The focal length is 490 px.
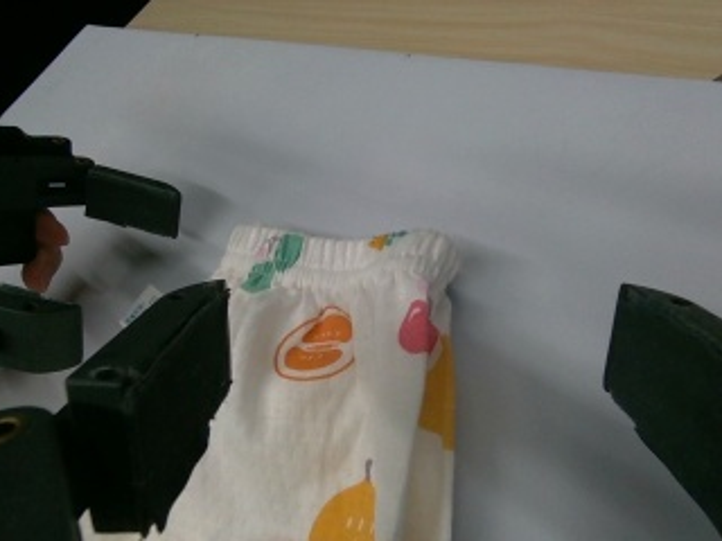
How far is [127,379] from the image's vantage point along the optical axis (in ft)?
0.209

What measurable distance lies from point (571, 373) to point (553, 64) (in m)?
0.161

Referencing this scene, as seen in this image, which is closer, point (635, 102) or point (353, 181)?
point (635, 102)

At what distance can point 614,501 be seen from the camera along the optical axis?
11.7 centimetres

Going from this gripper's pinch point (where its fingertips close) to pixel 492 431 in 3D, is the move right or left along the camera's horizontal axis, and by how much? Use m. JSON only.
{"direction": "right", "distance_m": 0.026}

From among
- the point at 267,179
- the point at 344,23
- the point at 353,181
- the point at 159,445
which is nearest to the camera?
the point at 159,445

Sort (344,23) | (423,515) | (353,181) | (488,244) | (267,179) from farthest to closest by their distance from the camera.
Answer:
1. (344,23)
2. (267,179)
3. (353,181)
4. (488,244)
5. (423,515)

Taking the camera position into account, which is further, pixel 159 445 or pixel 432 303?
pixel 432 303

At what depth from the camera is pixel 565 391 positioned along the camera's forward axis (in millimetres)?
134

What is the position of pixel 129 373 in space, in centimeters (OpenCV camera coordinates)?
(-3.0, 1.4, 6.5)

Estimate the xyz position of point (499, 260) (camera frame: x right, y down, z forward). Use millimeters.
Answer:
(46, -3, 163)

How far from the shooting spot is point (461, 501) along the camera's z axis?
0.132 m

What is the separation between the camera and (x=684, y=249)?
0.456 feet

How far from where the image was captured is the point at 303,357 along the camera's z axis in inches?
6.01

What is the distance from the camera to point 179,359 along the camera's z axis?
0.075m

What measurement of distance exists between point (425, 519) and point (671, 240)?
10.6 cm

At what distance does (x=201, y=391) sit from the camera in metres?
0.084

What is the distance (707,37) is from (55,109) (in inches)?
17.95

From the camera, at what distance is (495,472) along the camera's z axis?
0.431 feet

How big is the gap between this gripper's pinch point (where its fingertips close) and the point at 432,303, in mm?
27

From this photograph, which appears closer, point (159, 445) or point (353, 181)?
point (159, 445)

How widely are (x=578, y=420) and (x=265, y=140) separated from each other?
7.88 inches

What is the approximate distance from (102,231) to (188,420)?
0.243 meters

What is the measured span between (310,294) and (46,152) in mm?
146

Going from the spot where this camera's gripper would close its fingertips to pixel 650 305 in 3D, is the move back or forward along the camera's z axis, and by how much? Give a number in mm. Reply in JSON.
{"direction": "back", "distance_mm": 31}

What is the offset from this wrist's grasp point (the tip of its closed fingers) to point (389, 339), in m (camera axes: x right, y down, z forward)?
(-0.003, 0.013, 0.024)

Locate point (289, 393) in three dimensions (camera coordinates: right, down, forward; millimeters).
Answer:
(-21, 37, 149)
